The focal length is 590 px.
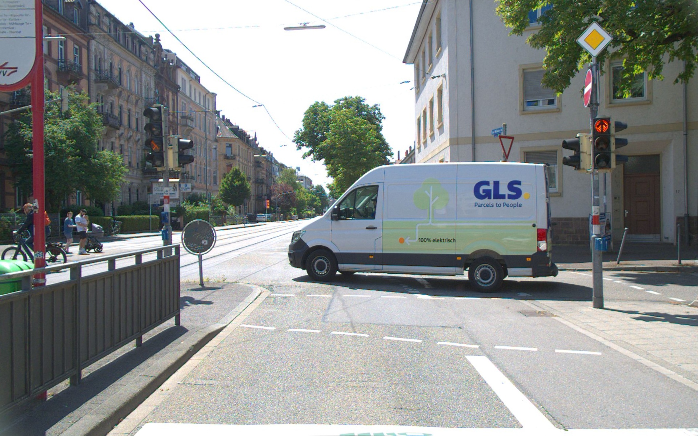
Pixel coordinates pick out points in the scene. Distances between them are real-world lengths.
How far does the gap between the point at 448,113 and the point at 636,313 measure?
15.3 m

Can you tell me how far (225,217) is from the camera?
2971 inches

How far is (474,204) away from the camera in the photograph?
12.0 m

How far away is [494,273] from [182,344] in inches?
285

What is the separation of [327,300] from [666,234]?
15405 millimetres

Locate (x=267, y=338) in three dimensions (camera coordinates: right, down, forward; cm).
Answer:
(-109, 149, 739)

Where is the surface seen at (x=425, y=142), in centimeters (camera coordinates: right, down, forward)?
(367, -355, 3043)

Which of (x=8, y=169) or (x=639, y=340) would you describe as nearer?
(x=639, y=340)

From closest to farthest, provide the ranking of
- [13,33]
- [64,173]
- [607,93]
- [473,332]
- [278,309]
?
1. [13,33]
2. [473,332]
3. [278,309]
4. [607,93]
5. [64,173]

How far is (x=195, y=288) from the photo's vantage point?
37.5ft

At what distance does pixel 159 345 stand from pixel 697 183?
1943 cm

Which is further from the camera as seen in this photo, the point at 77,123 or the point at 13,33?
the point at 77,123

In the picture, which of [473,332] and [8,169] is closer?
[473,332]

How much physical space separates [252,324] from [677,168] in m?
17.5

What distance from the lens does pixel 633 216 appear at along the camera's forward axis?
21.5m

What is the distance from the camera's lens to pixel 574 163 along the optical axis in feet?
32.1

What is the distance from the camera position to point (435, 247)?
12.2 m

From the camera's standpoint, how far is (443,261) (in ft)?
40.1

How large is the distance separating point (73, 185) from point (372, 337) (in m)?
32.4

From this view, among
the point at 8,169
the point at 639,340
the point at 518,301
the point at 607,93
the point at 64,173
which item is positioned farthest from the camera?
the point at 8,169

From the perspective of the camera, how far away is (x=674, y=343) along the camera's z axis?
7.08 m

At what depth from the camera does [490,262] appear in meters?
11.8

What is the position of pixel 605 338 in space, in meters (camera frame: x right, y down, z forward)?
(3.20, 1.51, 7.49)
